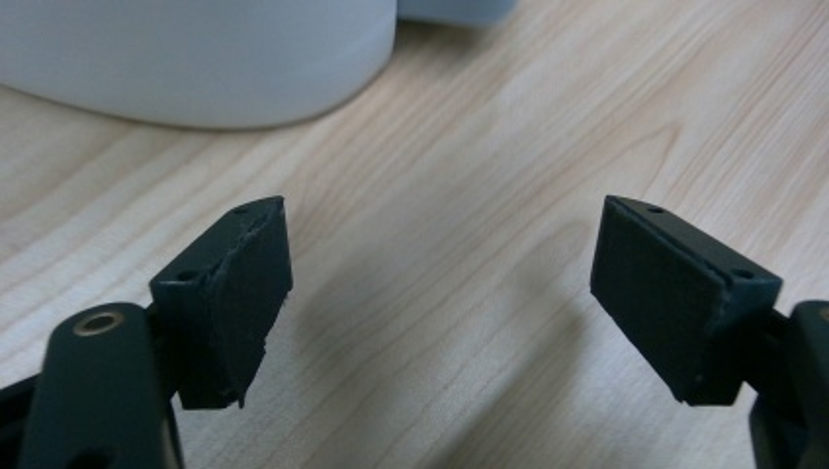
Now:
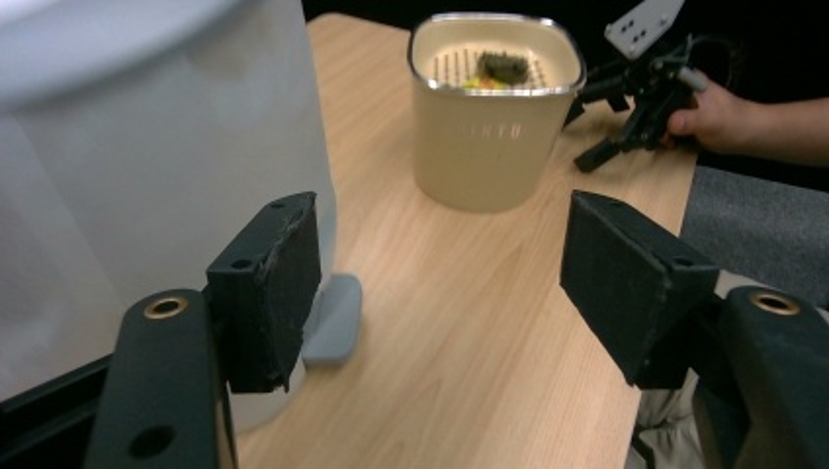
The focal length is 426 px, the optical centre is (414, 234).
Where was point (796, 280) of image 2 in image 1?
out of view
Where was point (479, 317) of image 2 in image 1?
[767, 38]
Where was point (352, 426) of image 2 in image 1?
[483, 173]
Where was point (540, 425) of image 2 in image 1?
out of view
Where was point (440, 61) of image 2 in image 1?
out of view
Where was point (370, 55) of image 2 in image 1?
out of view
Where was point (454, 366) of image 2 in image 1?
[710, 111]
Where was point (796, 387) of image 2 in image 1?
on the gripper
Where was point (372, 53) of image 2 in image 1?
out of view
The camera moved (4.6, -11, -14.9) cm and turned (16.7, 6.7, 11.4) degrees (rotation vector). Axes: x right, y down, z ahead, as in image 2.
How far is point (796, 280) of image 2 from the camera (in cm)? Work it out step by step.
Same point in image 1: out of view, so can't triangulate
Depth by eye ≈ 115.5 cm
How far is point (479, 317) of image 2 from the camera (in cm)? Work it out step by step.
Same point in image 1: (767, 38)
Lens distortion: small
With the camera's turn undone = (767, 38) rotated by (-16.7, -6.7, -11.4) degrees = (636, 133)
Shift in y = 133 - 317 = -184 px
Pixels from centre = 133 - 234 = -101 px
Depth = (focal length · move down - pixels from centre · move ahead) / shift = (426 · (-11) - (-101) · (-14.9)) / (-184) = (-4686 - 1504.9) / (-184) = -6190.9 / (-184) = 33.6 cm
